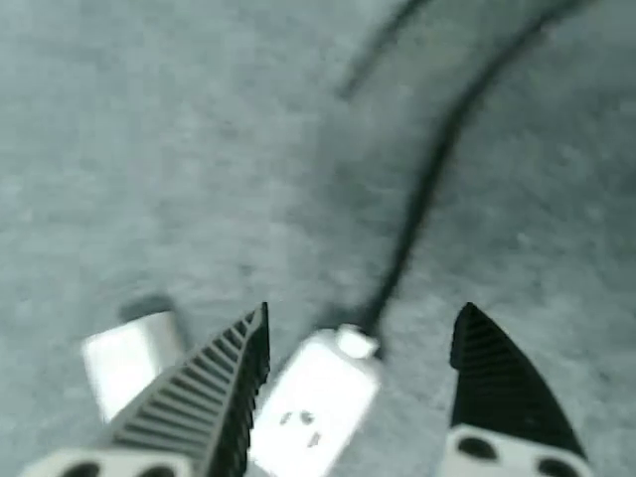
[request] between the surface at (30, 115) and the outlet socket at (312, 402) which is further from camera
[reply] the surface at (30, 115)
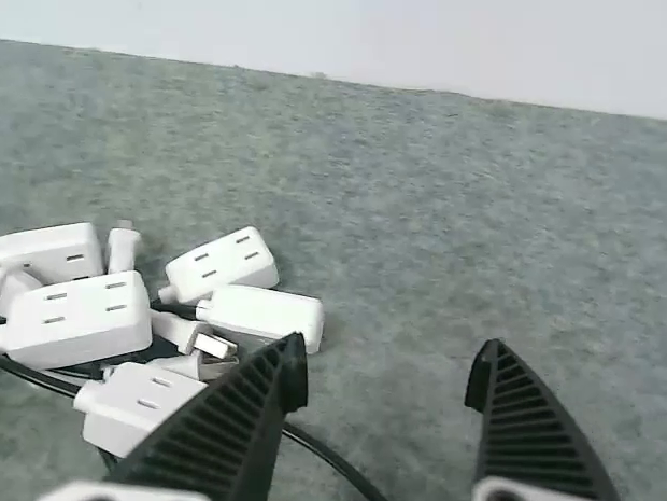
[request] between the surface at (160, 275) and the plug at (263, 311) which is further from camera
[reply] the surface at (160, 275)
